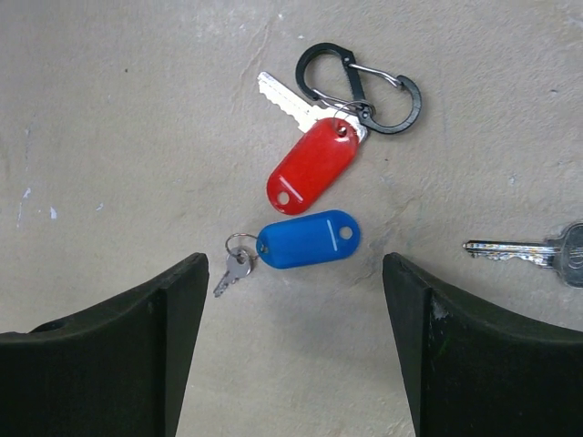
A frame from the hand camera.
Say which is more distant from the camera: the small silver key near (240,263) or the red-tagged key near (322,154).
Looks like the small silver key.

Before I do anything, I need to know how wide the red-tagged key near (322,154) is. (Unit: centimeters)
Close to 2.2 centimeters.

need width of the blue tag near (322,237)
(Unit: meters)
It measures about 0.021 meters.

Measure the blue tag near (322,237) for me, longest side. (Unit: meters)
Roughly 0.048 meters.

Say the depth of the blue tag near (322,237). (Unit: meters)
0.158 meters.

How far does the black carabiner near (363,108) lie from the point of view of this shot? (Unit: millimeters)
It's 136 millimeters away.

